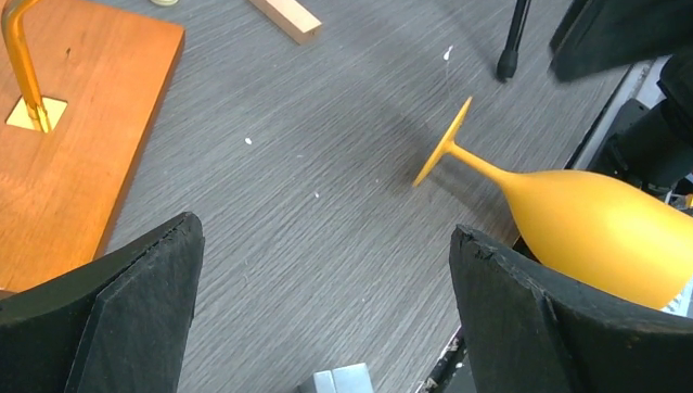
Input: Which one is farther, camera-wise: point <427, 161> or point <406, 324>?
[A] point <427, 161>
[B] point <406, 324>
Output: A
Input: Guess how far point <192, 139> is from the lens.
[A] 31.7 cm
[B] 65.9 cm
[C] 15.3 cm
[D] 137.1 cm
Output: A
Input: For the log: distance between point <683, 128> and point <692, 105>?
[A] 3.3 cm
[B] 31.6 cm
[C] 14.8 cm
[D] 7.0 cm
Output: A
